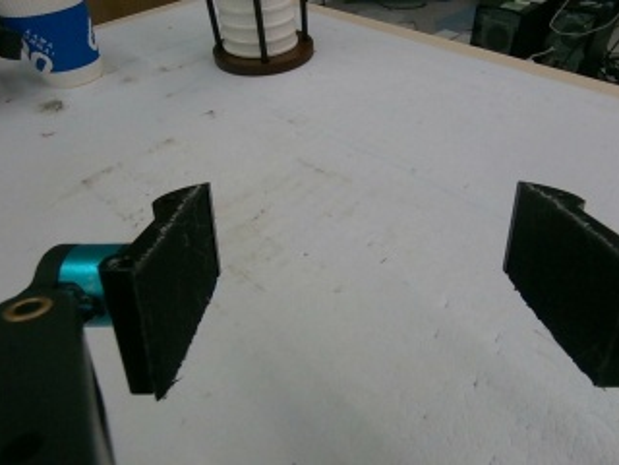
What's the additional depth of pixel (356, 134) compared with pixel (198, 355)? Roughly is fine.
128 mm
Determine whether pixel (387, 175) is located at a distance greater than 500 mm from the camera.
No
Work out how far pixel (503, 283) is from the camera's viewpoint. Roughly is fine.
217 mm
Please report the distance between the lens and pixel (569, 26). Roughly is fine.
1372 mm
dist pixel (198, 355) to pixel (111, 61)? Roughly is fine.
402 mm
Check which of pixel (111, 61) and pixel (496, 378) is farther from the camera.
Pixel (111, 61)
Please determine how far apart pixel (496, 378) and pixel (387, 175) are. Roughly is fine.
154 mm
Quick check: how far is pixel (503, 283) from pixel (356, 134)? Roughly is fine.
167 mm
